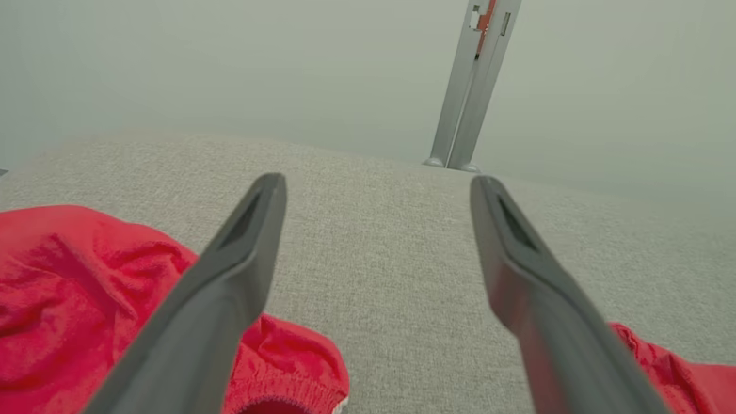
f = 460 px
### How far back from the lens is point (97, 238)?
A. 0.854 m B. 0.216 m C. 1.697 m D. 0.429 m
B

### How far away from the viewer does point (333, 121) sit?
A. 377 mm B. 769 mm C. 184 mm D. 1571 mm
B

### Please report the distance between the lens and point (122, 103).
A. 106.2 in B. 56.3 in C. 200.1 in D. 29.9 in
D

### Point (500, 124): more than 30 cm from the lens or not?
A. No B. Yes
B

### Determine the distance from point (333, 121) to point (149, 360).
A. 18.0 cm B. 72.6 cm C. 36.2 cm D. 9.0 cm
B

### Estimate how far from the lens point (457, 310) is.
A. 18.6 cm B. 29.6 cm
B

